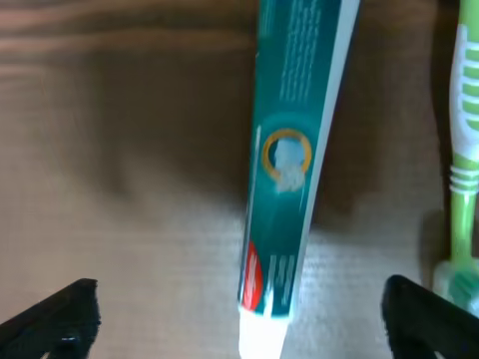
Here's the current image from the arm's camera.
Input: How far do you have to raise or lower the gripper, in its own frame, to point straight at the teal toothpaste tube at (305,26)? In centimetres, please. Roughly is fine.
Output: 7 centimetres up.
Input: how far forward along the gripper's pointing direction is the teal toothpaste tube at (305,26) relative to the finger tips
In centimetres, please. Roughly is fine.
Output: 2 centimetres.
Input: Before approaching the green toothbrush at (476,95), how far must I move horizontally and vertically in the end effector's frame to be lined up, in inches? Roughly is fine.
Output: 3 inches to the right, 2 inches up.
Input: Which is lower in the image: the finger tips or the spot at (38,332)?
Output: The spot at (38,332).
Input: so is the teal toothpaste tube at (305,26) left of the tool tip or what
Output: No.
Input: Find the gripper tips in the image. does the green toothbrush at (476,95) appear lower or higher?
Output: Higher.
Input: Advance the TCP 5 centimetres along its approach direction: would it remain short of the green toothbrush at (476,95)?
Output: No.
